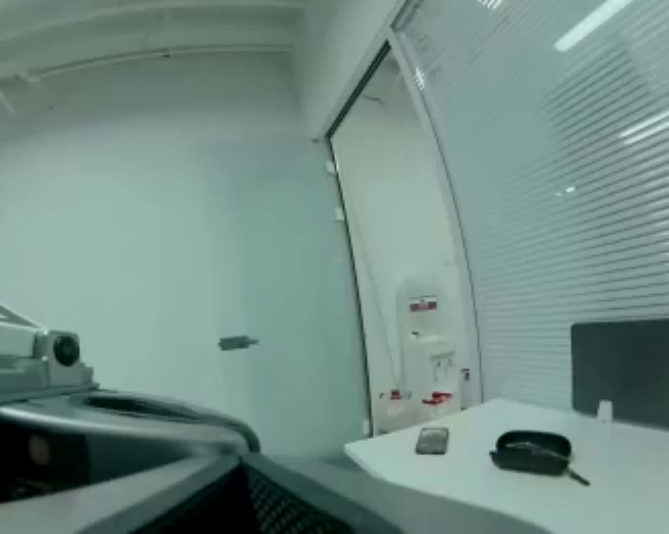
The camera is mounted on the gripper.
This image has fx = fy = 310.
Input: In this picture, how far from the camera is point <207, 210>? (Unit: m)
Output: Approx. 1.74 m
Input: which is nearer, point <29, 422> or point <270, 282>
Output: Point <29, 422>
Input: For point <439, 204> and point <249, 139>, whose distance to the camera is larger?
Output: Point <439, 204>
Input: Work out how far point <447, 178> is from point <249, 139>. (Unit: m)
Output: Approx. 1.35 m
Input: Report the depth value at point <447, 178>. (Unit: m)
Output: Approx. 1.20 m
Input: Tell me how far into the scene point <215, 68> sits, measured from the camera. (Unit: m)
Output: Approx. 2.09 m
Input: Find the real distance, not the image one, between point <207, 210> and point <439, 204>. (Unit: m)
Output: Approx. 1.87 m
